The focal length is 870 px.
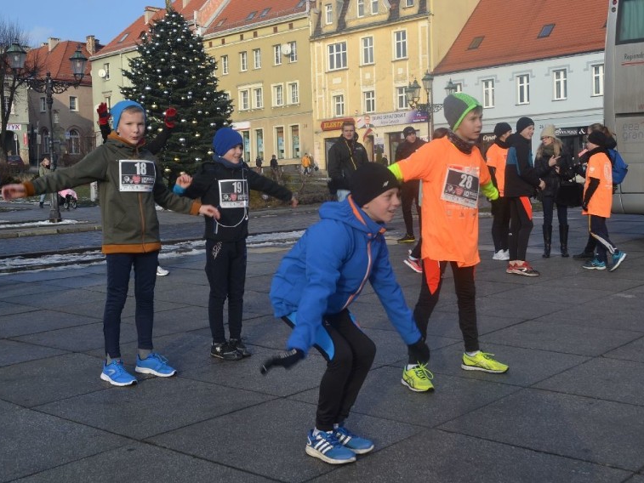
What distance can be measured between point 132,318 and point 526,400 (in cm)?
442

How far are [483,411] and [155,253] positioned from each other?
2.60m

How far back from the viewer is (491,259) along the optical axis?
12.6 m

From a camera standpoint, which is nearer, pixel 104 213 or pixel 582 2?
pixel 104 213

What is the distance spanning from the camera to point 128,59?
1297 inches

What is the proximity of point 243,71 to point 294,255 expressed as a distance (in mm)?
69405

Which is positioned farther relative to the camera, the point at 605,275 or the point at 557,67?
the point at 557,67

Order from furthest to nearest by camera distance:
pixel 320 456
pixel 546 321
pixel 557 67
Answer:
1. pixel 557 67
2. pixel 546 321
3. pixel 320 456

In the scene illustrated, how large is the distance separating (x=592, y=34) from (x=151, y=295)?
47.0 m

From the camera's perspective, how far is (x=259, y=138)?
71.8 m

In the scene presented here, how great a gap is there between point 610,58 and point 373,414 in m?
11.7

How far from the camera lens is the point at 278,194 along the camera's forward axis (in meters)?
6.83

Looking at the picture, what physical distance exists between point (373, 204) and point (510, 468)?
4.63 ft

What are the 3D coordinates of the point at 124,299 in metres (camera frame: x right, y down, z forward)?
(-1.39, 0.41, 6.08)

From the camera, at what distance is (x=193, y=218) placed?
86.0 ft

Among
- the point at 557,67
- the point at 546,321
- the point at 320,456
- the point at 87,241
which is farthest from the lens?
the point at 557,67

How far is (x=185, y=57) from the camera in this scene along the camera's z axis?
30753 mm

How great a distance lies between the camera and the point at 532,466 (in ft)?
13.4

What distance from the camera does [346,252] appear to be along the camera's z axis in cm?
418

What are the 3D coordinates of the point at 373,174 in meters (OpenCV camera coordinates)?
(0.25, -0.33, 4.29)

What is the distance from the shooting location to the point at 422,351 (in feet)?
14.7

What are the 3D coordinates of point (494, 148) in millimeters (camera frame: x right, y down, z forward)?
(2402, -1296, 12054)

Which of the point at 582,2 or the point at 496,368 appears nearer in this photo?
the point at 496,368
